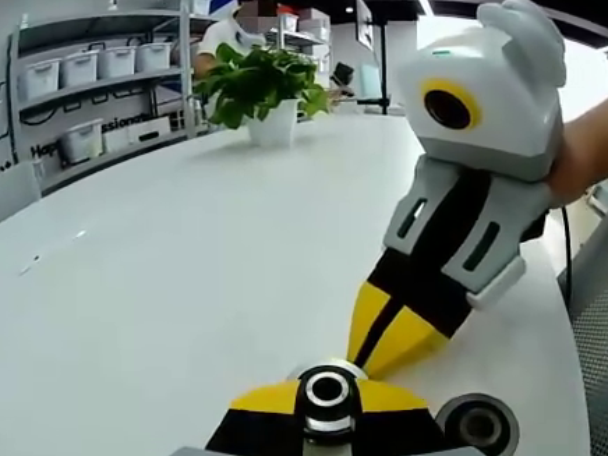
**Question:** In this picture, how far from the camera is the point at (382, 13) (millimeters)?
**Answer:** 4588 millimeters.

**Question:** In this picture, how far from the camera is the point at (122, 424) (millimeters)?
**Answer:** 113 millimeters.

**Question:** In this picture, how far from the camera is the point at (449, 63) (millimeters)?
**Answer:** 91 millimeters.

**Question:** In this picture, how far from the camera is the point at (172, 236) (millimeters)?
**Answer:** 320 millimeters.

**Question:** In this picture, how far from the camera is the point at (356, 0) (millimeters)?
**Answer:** 1555 millimeters.

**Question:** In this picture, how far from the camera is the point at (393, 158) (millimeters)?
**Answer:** 605 millimeters.

